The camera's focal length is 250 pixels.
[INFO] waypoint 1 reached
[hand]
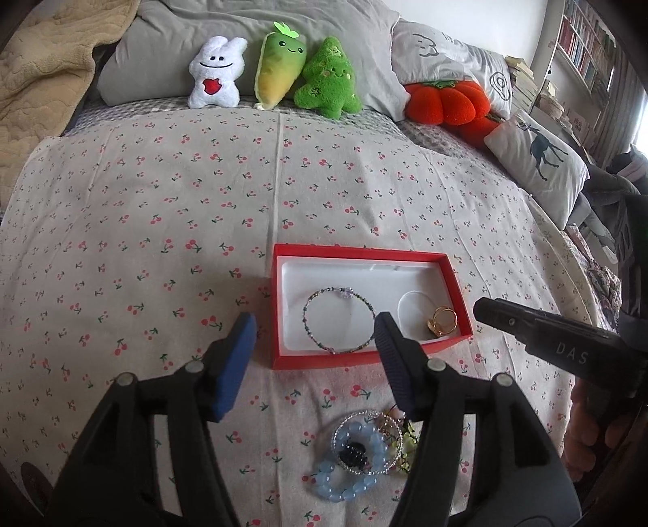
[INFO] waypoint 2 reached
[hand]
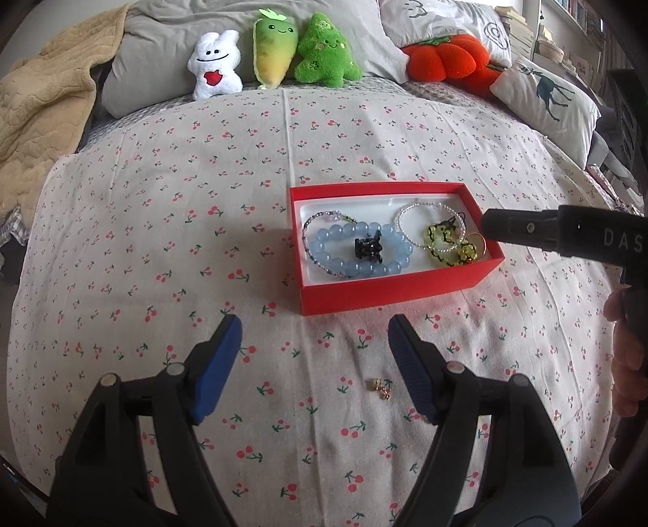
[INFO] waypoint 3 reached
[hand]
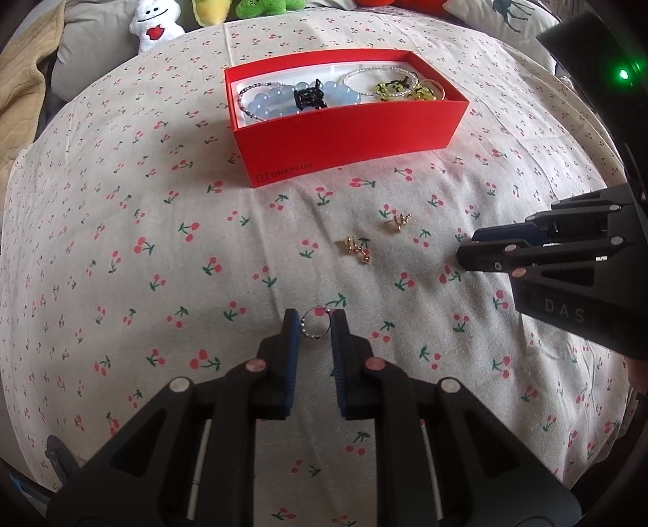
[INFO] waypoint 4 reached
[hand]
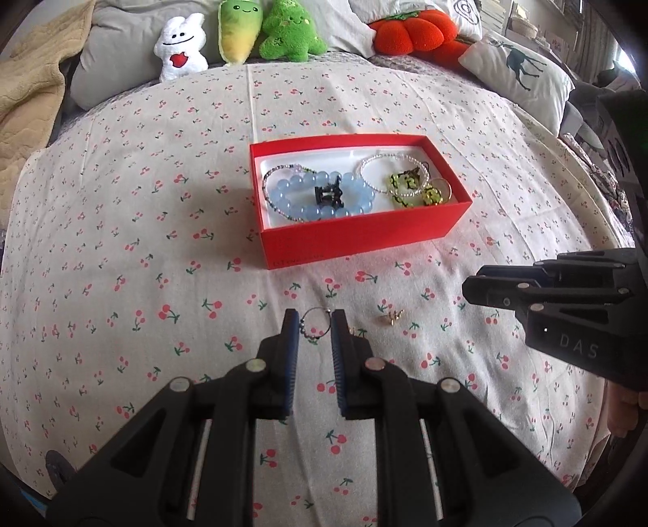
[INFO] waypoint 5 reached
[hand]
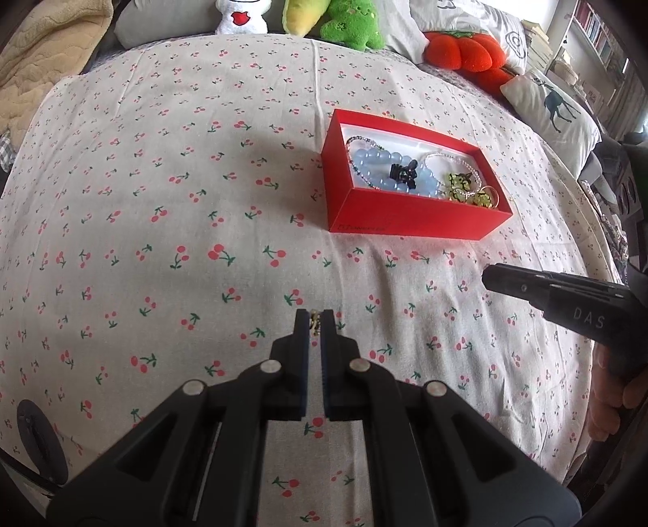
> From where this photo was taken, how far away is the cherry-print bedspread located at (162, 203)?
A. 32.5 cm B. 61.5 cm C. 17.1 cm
C
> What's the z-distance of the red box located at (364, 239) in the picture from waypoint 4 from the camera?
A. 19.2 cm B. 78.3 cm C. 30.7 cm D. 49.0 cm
A
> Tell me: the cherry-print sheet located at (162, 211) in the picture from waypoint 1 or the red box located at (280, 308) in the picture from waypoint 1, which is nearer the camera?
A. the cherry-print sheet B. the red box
B
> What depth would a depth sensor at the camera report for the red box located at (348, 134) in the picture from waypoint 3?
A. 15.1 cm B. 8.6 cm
A
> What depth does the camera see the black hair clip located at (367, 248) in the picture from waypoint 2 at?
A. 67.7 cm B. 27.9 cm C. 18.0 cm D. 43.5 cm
C
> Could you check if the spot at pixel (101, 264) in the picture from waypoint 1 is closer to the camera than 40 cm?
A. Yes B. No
A
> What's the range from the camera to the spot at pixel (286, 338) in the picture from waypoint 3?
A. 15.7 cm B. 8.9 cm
B
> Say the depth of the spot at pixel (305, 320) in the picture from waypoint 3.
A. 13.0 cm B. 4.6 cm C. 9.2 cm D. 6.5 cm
A
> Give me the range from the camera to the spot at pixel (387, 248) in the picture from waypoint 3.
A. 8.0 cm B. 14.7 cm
B
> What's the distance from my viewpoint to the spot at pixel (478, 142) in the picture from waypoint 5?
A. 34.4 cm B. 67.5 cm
A
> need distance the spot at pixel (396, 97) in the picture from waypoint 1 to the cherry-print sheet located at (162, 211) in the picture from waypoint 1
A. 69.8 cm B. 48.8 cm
A
